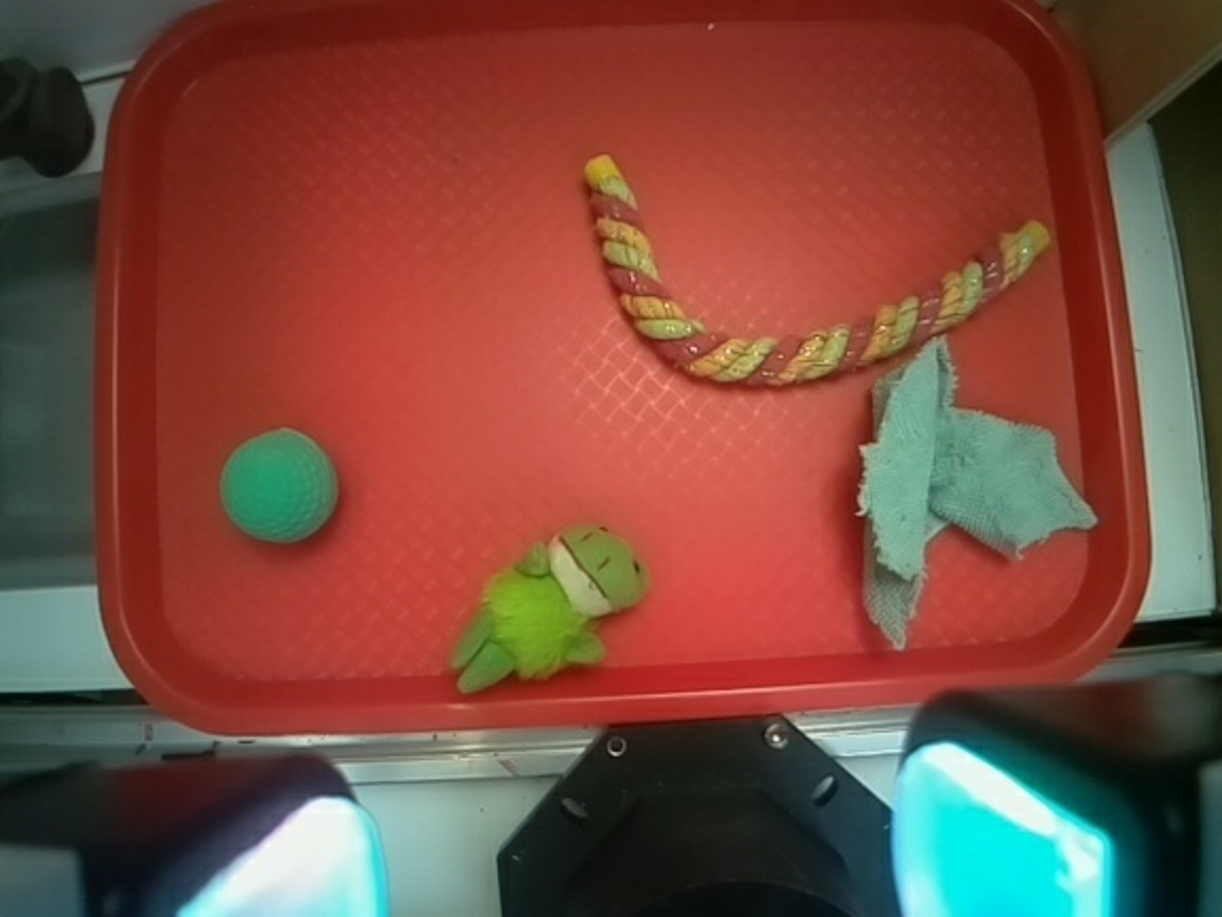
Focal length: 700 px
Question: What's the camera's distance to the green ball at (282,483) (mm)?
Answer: approx. 239 mm

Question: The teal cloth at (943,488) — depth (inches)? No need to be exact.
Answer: approx. 10 in

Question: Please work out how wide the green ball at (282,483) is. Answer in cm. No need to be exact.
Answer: approx. 4 cm

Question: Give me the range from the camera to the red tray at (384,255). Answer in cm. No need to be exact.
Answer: approx. 27 cm

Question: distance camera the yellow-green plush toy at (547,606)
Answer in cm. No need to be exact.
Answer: approx. 24 cm

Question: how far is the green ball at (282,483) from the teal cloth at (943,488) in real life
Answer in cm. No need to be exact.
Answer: approx. 24 cm

